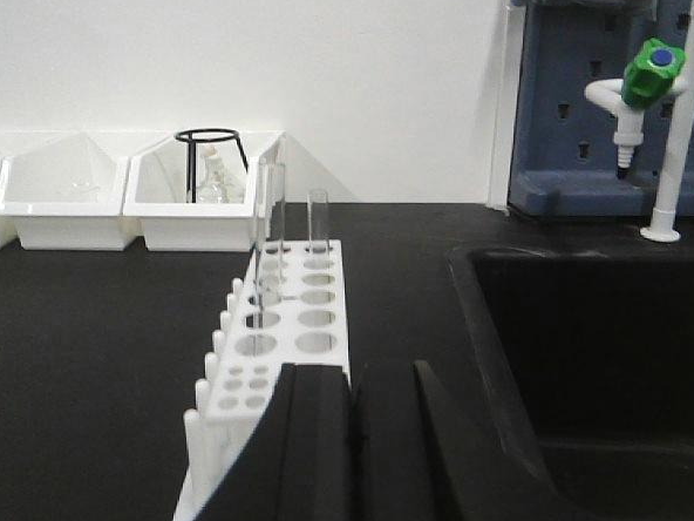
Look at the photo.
**Question:** Need depth of point column 217, row 403 from the camera. (Unit: m)
**Answer:** 0.282

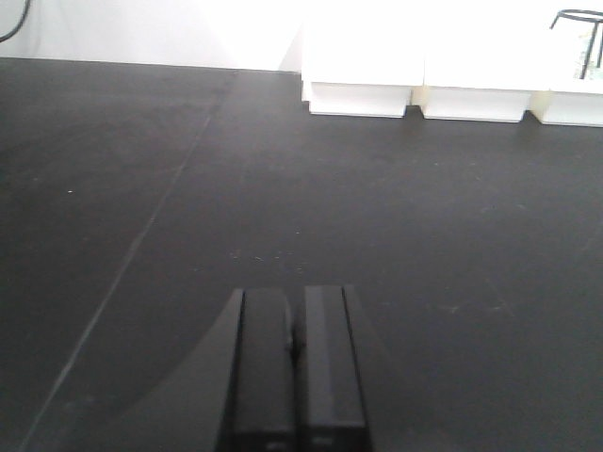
**Question:** Need depth of point column 512, row 152 from the camera. (Unit: m)
**Answer:** 0.560

